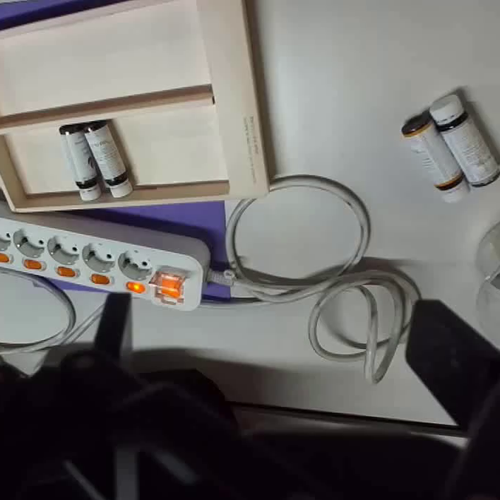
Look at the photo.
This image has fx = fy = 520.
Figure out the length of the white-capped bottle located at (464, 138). 82 millimetres
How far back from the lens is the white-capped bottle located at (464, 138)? 416 millimetres
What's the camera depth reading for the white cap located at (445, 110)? 411 millimetres
